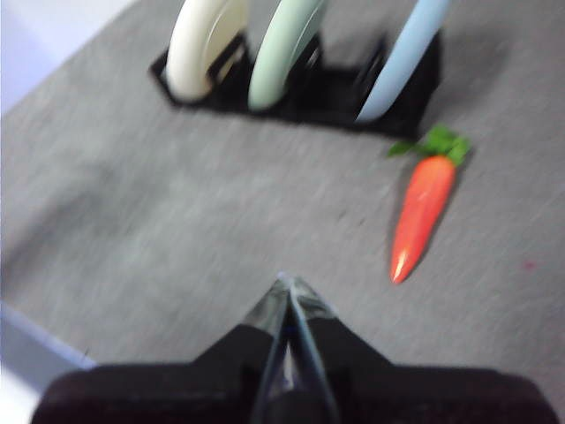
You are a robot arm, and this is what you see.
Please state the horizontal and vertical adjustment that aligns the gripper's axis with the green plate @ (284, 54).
0.5 cm left; 7.4 cm up
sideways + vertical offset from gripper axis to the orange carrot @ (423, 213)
13.1 cm right; 7.1 cm down
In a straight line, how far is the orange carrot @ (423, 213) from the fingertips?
28.9 cm
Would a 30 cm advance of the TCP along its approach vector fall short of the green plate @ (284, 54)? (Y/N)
Y
